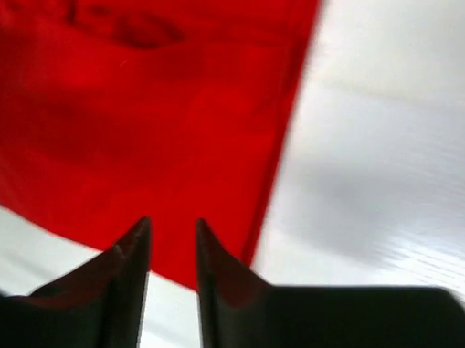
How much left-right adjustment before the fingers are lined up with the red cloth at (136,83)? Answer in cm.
3.0 cm to the left
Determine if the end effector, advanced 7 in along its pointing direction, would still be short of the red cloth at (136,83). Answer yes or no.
no
